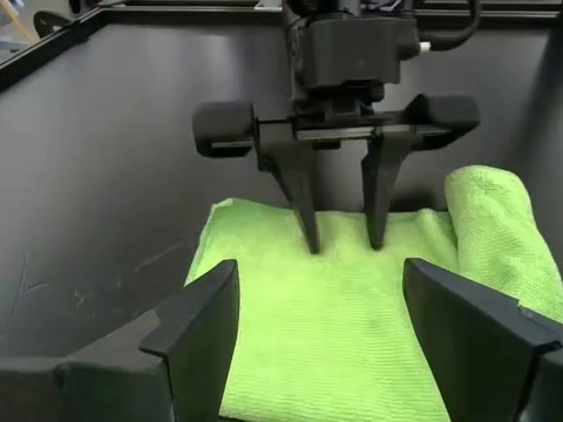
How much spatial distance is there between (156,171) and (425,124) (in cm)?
23.9

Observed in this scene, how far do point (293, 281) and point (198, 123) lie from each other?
0.120 metres

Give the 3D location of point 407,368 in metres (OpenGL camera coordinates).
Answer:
(0.069, -0.087, -0.206)

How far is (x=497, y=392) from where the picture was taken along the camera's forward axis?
0.220 feet

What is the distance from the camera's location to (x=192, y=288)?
0.082m

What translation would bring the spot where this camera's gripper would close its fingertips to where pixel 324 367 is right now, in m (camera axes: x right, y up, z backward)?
(0.013, -0.067, -0.100)

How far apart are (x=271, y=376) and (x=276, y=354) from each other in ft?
0.044

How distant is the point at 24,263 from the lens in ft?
0.926

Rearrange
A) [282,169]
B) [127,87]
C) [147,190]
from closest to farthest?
[282,169] < [147,190] < [127,87]

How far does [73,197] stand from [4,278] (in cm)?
8.9

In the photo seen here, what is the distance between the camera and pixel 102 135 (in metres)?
0.413

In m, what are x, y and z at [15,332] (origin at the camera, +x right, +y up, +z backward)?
(-0.169, -0.077, -0.240)

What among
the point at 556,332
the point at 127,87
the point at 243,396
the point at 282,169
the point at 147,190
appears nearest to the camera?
the point at 556,332

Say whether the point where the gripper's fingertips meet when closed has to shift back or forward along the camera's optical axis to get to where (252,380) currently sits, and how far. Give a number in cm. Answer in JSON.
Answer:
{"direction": "forward", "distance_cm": 9.2}

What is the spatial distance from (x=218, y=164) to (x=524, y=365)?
1.061 ft

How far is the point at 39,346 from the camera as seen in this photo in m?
0.232

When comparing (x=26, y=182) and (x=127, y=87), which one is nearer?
(x=26, y=182)

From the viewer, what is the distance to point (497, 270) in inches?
7.92

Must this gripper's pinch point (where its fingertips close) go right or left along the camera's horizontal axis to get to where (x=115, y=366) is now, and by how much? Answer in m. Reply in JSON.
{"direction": "left", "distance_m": 0.031}

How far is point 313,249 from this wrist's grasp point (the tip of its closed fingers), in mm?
154

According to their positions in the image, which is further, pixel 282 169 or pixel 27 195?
pixel 27 195

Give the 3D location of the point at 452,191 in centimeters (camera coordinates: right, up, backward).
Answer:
(11.4, 1.3, -25.1)

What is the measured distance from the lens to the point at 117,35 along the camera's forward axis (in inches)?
26.00

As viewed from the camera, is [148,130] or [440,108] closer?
[440,108]

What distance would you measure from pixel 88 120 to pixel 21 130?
0.074 m

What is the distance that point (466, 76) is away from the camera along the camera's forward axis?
464mm

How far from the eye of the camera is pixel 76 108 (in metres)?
0.464
